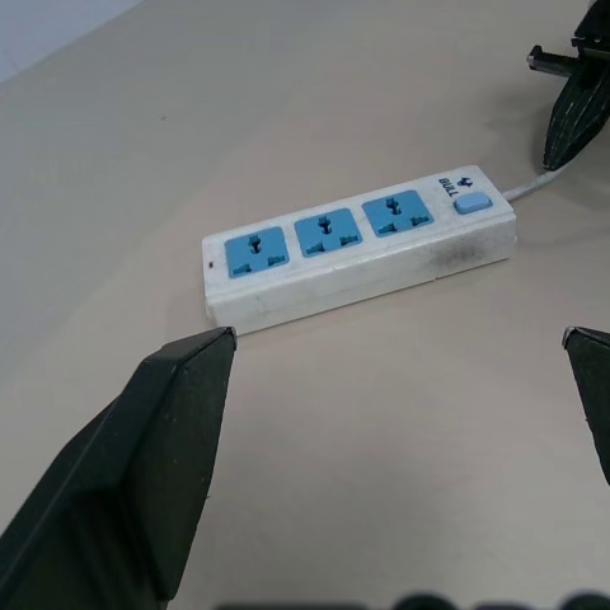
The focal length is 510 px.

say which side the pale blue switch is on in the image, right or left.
right
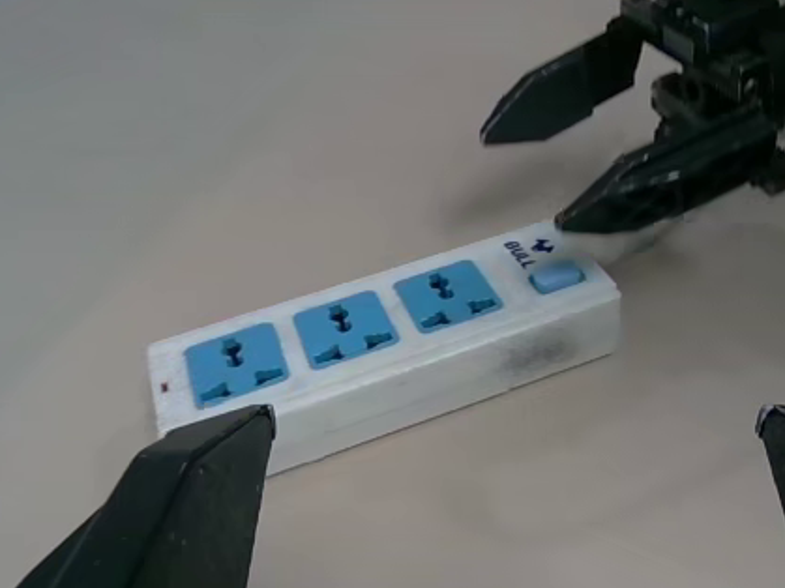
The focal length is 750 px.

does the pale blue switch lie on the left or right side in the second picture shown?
right
